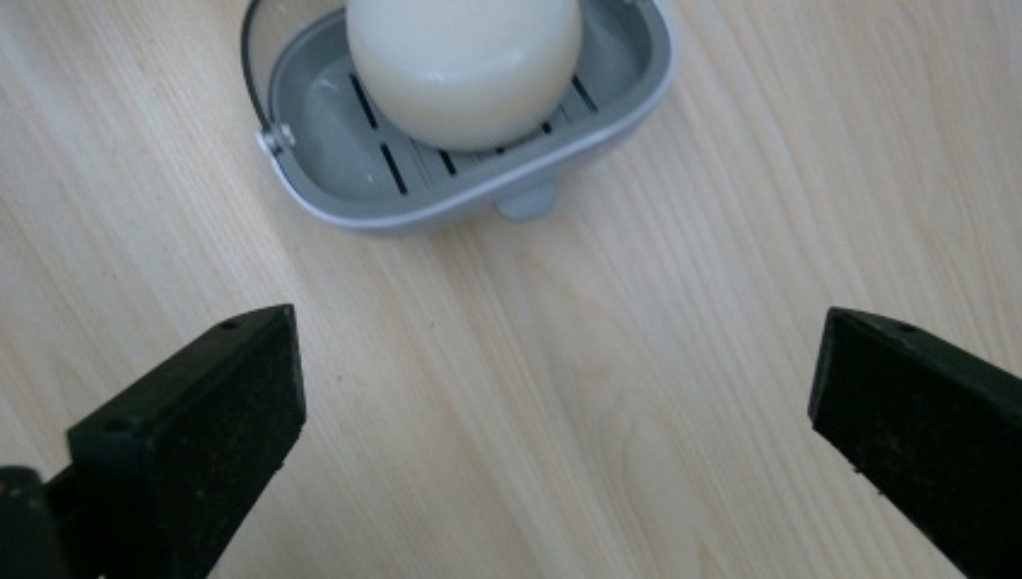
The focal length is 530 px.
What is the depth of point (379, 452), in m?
0.217
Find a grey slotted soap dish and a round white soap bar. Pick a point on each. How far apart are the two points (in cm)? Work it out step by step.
Grey slotted soap dish: pixel (362, 201), depth ≈ 16.4 cm
Round white soap bar: pixel (466, 56), depth ≈ 14.5 cm
Difference across the image ≈ 5.0 cm
Depth difference = 16.4 - 14.5 = 1.9 cm
Distance = √(difference across the image² + depth difference²) = √(5.0² + 1.9²) = 5.3 cm
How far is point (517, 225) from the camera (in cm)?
21.6
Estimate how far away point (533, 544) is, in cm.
23.0
